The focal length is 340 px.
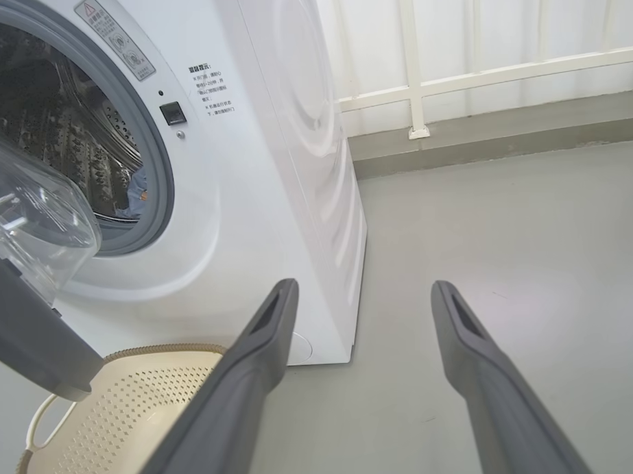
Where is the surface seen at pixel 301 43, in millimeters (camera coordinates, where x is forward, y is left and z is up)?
(465, 21, 271)

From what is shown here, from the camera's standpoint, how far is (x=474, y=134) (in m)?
1.00

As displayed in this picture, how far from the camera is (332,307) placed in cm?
49.3

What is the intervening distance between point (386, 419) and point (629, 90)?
129.0cm

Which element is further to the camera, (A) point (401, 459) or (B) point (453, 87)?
(B) point (453, 87)

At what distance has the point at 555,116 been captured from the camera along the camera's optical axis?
948 millimetres

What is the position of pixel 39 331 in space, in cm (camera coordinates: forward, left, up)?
(23.8, 18.5, -6.4)

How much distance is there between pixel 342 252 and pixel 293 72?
11.35 inches

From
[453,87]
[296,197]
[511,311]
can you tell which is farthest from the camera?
[453,87]

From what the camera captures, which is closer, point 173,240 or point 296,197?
point 296,197

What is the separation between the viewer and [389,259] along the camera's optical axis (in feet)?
2.47

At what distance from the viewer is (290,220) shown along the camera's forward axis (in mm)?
391

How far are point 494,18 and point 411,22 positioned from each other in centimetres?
24.7

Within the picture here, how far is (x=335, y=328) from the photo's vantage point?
1.631ft

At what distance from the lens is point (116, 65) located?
0.34m

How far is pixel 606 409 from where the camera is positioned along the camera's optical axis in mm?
384

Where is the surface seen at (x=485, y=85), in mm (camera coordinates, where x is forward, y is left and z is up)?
(953, -513, 463)

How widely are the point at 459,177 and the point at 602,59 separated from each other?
0.54m

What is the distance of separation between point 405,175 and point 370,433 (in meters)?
0.81

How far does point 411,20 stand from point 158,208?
87.3cm

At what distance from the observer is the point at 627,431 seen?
1.174 feet

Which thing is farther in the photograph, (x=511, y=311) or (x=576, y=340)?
(x=511, y=311)

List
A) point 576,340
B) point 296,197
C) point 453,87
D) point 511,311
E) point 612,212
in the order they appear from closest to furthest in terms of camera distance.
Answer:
point 296,197, point 576,340, point 511,311, point 612,212, point 453,87
